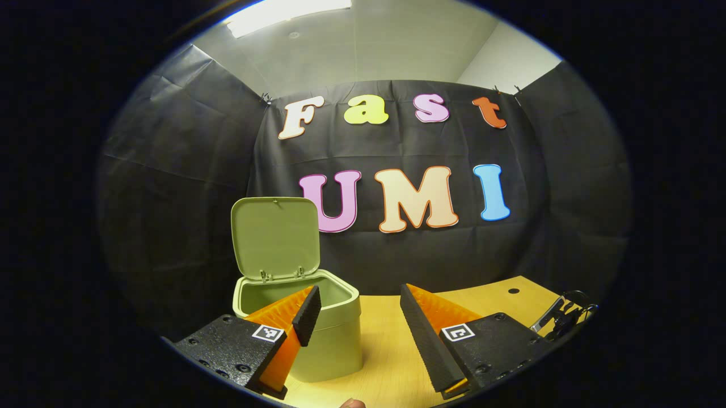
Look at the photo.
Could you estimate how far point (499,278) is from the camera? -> Approx. 602 millimetres
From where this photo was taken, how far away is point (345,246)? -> Approx. 764 millimetres
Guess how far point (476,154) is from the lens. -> Approx. 674 millimetres
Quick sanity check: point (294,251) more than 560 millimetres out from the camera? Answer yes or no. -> No
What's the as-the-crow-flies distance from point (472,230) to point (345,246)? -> Approx. 561 millimetres
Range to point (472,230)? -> Approx. 661 millimetres
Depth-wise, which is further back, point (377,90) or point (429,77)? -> Point (429,77)
